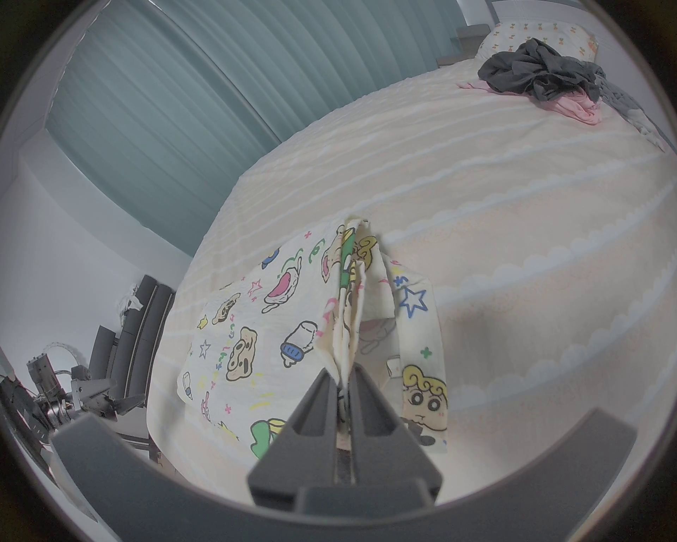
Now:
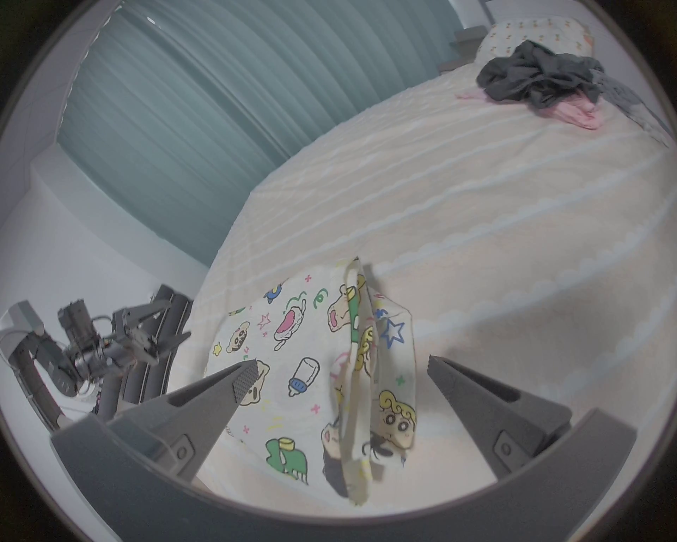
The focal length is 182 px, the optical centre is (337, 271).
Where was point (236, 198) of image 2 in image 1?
[224, 184]
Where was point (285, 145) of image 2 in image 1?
[278, 131]
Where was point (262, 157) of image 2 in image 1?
[253, 142]
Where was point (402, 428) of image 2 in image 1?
[433, 407]
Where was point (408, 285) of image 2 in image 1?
[424, 251]
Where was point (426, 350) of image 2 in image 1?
[451, 317]
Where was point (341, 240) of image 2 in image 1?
[344, 212]
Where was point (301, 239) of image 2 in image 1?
[298, 214]
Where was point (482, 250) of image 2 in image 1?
[498, 217]
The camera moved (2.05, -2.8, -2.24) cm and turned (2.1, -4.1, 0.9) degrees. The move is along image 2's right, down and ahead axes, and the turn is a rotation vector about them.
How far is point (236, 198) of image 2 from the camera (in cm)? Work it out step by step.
In image 1: (224, 184)
Lens distortion: too large to triangulate
Depth ≈ 141.4 cm
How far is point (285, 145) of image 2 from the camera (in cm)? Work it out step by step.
In image 1: (278, 131)
Lens distortion: too large to triangulate
Depth ≈ 114.0 cm
